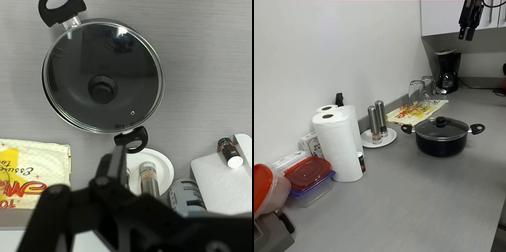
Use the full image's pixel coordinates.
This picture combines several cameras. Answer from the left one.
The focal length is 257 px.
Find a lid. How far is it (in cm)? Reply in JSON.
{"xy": [73, 101], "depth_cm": 55.9}
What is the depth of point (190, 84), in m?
0.66
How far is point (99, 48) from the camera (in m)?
0.50
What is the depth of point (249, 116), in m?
0.73
